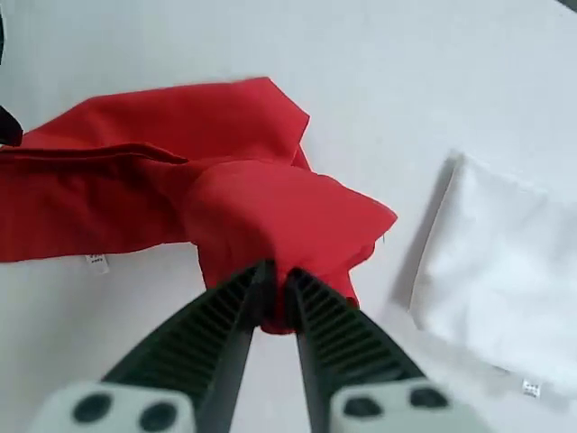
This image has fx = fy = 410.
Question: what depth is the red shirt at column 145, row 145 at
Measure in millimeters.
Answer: 273 millimeters.

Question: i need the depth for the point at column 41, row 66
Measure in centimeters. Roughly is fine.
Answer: 30 centimeters from the camera.

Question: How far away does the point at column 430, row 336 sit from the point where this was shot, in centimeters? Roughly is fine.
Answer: I'd estimate 31 centimeters.

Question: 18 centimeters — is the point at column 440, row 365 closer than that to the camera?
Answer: No.

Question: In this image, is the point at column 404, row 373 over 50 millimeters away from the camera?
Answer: Yes.

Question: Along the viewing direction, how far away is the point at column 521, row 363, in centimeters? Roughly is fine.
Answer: Approximately 28 centimeters.

